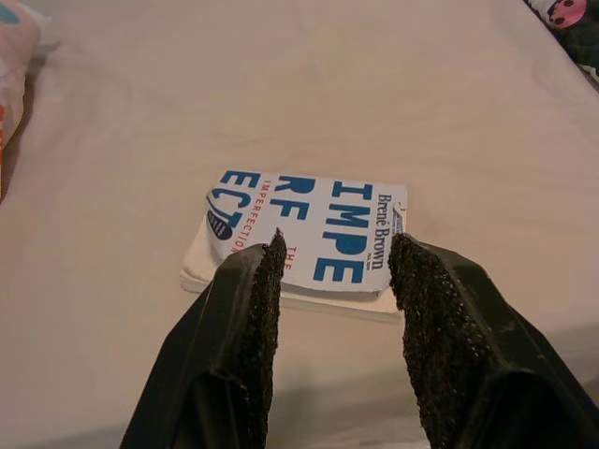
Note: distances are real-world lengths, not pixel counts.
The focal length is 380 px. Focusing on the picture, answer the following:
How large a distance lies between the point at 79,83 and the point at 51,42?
155 millimetres

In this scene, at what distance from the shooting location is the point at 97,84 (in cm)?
55.6

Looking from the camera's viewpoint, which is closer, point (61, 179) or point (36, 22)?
point (61, 179)

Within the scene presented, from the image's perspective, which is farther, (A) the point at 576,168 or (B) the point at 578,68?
(B) the point at 578,68

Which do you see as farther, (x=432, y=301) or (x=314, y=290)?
(x=314, y=290)

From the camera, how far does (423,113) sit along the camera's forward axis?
448mm

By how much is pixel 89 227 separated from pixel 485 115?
45.5 cm

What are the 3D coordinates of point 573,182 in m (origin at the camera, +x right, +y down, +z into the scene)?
(0.266, -0.037, 0.368)

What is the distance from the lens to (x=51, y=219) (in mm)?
414

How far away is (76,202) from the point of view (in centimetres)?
42.5

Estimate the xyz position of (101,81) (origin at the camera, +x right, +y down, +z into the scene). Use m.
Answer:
(-0.294, -0.206, 0.560)

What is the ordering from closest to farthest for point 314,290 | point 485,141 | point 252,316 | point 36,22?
point 252,316 < point 314,290 < point 485,141 < point 36,22

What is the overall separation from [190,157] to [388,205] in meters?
0.234

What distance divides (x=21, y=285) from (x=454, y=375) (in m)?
0.426

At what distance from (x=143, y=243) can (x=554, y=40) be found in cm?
56.6

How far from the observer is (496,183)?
377 mm

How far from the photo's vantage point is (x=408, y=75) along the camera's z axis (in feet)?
1.623

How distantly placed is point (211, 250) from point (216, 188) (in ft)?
0.244

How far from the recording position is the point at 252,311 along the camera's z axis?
6.9 cm

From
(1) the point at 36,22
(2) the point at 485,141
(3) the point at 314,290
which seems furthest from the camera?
(1) the point at 36,22

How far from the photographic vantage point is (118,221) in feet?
1.315

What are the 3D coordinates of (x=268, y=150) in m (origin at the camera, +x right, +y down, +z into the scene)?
(-0.036, -0.081, 0.437)

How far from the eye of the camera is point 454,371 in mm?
67
